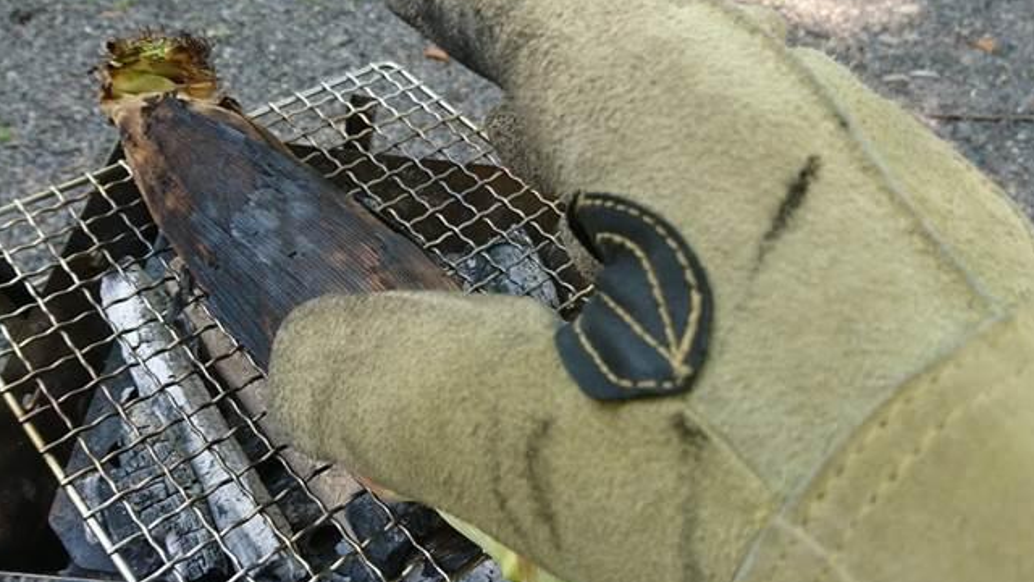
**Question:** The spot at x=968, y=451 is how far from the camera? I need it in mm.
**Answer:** Approx. 290 millimeters.

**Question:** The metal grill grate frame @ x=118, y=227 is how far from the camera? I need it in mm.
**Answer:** Approx. 524 millimeters.

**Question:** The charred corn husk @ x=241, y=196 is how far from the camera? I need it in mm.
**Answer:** Approx. 478 millimeters.

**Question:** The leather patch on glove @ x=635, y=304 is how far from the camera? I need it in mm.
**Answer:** Approx. 317 millimeters.

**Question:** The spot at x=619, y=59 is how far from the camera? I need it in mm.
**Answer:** Approx. 343 millimeters.

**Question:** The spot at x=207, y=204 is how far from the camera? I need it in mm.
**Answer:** Approx. 480 millimeters.

